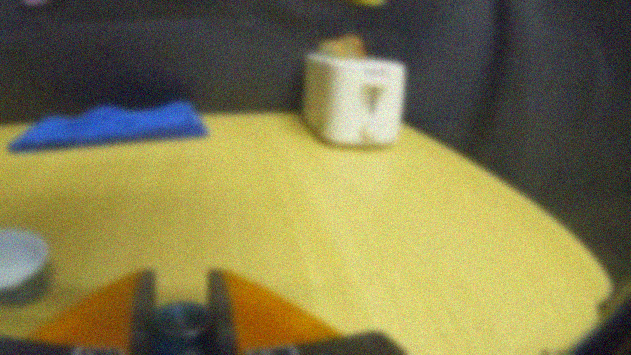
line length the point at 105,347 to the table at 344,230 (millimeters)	277
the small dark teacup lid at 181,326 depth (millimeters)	95
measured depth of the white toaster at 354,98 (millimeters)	513
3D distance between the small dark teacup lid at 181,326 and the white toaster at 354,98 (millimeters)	473
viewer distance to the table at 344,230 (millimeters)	332
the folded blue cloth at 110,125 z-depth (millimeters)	504
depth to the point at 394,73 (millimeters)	503
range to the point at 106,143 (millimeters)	470
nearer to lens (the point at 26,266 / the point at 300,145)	point at 26,266
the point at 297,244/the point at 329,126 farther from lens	point at 329,126
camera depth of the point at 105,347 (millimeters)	67
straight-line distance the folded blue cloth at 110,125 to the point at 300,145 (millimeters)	345
